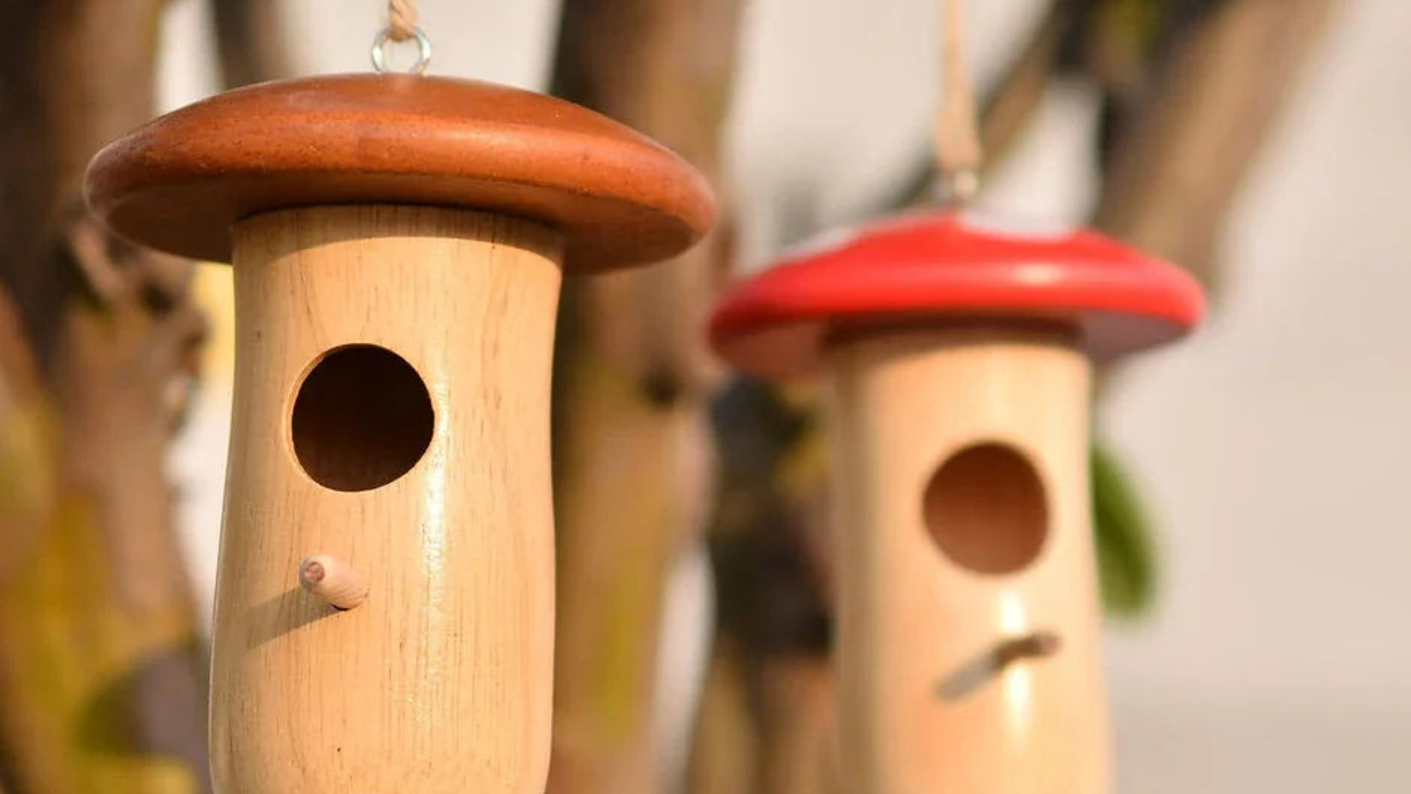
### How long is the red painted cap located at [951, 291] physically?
8.8 centimetres.

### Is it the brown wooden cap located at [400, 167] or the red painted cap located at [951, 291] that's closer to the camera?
The brown wooden cap.

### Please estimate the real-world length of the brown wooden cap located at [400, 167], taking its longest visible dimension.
9.3 centimetres.

